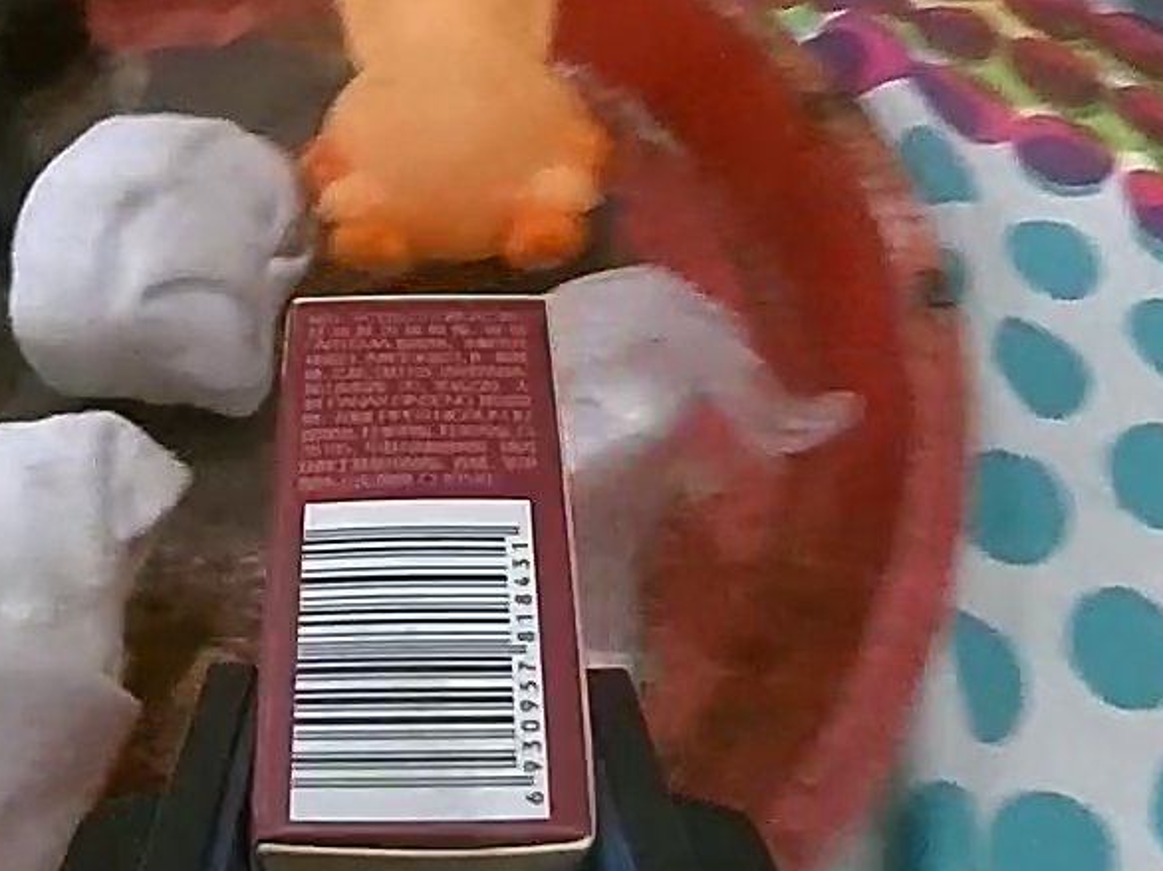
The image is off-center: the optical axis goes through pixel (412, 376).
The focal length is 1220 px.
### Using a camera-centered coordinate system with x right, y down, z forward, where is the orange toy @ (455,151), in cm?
[0.7, -4.5, 22.4]

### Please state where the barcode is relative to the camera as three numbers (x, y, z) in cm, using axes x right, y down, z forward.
[0.1, 2.4, 10.2]

